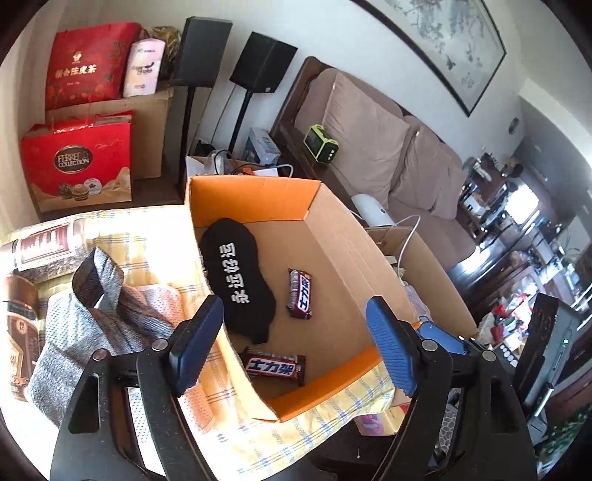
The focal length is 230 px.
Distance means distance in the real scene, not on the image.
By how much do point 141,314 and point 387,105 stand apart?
1.264m

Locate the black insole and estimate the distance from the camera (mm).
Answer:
[239,281], 299 mm

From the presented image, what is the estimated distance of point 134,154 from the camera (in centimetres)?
50.1

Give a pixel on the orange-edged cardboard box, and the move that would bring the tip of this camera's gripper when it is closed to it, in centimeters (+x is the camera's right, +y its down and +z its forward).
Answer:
(252, 196), offset (-6.7, -10.2, 22.5)

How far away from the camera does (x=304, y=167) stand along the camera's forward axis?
727 mm

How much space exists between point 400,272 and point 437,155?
4.025 feet

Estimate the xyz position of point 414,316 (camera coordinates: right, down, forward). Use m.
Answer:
(0.172, 0.112, 0.282)

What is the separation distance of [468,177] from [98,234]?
3106 mm

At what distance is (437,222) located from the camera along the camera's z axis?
4.925 ft

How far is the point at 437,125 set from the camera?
140.0 cm

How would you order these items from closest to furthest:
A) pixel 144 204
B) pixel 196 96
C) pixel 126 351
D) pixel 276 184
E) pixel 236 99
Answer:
pixel 126 351
pixel 276 184
pixel 144 204
pixel 196 96
pixel 236 99

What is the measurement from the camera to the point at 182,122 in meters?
0.736

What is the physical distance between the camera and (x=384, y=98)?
962mm

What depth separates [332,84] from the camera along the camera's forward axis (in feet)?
2.573

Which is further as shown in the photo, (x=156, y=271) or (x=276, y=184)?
(x=276, y=184)

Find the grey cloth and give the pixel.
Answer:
(93, 315)

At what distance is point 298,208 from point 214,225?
0.541 feet

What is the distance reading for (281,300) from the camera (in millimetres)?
320

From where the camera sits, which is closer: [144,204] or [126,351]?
[126,351]

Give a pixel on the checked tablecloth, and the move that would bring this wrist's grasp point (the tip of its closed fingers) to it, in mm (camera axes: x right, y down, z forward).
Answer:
(237, 426), offset (-62, 169, 50)

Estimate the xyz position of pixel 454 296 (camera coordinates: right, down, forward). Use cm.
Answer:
(39.2, 14.1, 44.5)
